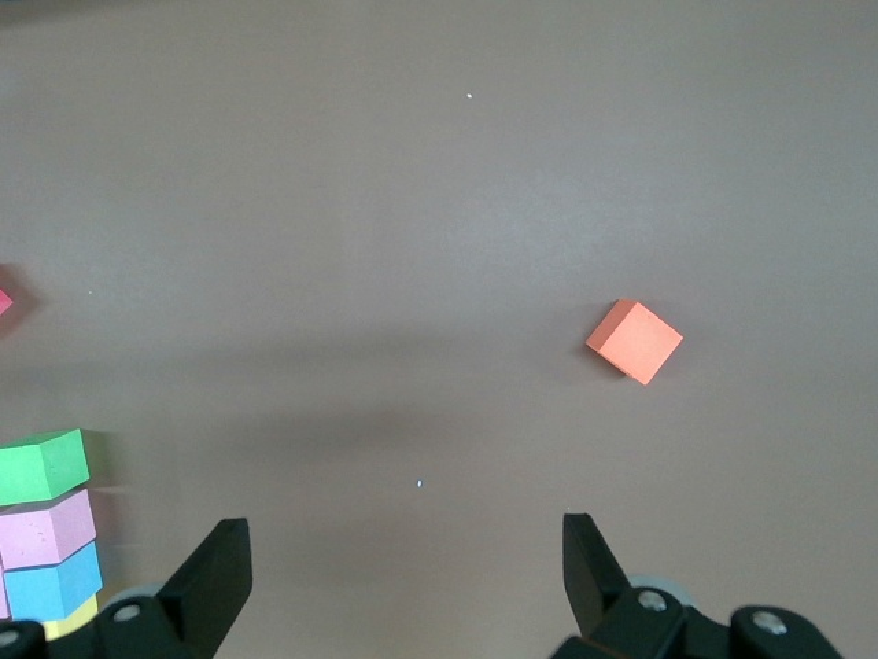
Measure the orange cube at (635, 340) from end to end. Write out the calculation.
Actual span ~ 7.3 cm
Edges: (606, 317), (663, 363)
Span in the image = sqrt((663 - 606)**2 + (363 - 317)**2) = 73 px
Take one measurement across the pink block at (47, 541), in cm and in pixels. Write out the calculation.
Actual span ~ 6.6 cm
Edges: (38, 503), (53, 563)
Span in the image = sqrt((53 - 38)**2 + (563 - 503)**2) = 62 px
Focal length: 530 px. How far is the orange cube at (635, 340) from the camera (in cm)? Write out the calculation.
Depth = focal length * actual span / span in the image = 530 * 7.3 / 73 = 53.0 cm
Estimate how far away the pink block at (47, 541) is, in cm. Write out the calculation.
Depth = focal length * actual span / span in the image = 530 * 6.6 / 62 = 56.4 cm
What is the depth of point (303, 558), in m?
0.621
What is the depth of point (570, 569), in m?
0.141
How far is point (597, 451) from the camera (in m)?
0.598
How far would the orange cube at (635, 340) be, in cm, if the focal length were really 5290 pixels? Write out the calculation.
Depth = focal length * actual span / span in the image = 5290 * 7.3 / 73 = 529.0 cm
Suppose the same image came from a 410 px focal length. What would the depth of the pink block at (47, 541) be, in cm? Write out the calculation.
Depth = focal length * actual span / span in the image = 410 * 6.6 / 62 = 43.6 cm
